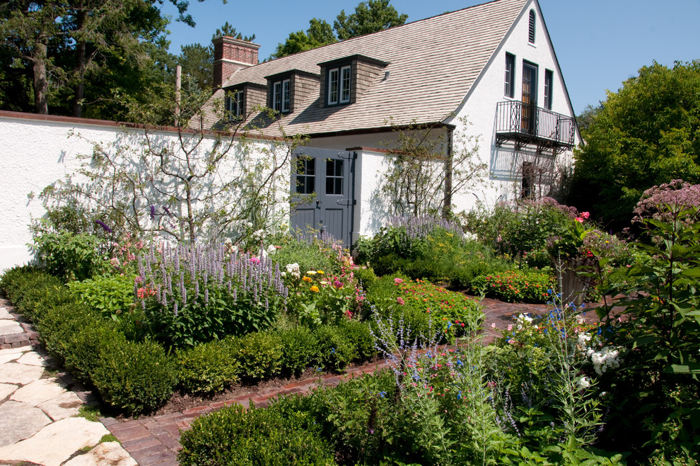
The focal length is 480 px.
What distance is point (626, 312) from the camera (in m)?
2.76

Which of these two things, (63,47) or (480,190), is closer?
(480,190)

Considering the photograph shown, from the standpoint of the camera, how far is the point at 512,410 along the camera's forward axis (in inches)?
112

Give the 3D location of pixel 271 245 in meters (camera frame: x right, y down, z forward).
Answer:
(-1.28, 0.20, 7.89)

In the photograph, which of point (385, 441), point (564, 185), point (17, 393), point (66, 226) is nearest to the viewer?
point (385, 441)

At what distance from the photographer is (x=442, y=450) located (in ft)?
8.00

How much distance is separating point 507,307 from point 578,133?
11757 millimetres

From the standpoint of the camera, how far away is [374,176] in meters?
11.0

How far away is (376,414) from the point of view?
2777 millimetres

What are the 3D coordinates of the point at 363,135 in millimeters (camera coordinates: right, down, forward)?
(399, -2815, 13945)

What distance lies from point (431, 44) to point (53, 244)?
12852mm

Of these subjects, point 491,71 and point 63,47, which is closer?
point 491,71

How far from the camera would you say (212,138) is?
8.27 metres

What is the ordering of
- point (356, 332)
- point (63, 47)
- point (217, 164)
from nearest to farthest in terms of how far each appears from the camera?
point (356, 332) → point (217, 164) → point (63, 47)

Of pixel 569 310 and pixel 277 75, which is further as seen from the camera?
pixel 277 75

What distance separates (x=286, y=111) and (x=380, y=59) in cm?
384

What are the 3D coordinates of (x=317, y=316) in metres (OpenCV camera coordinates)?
(-0.34, 0.89, 5.15)

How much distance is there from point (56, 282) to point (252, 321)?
9.97ft

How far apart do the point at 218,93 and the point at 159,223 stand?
16.6 m

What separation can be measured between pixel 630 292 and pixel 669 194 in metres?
7.48

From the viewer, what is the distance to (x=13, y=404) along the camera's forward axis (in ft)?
12.2

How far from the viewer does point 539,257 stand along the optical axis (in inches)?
370

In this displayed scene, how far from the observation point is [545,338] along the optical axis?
3.27 m
